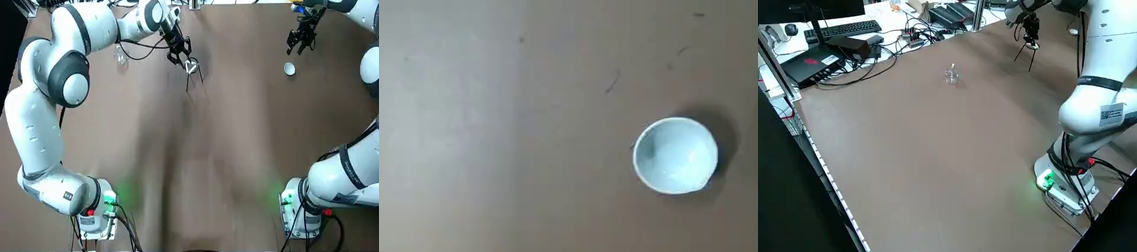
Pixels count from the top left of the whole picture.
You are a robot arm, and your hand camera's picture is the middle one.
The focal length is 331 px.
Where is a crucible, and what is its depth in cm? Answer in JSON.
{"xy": [676, 156], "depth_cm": 28.2}
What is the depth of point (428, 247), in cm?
38.9
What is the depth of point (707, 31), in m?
0.249
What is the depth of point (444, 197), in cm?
35.7
